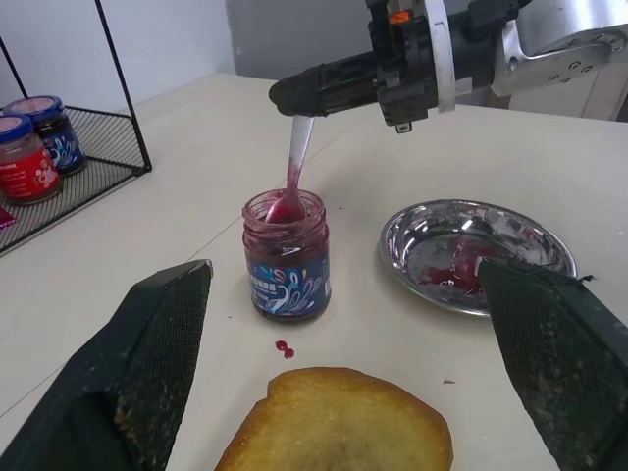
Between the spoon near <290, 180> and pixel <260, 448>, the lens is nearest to pixel <260, 448>.
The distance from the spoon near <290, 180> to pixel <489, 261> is 7.3in.
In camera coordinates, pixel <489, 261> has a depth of 3.9in.
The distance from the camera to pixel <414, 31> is 8.7in.
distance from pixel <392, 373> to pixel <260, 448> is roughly 3.6in
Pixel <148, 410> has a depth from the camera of 2.5in.
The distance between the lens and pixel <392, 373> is 9.2in.
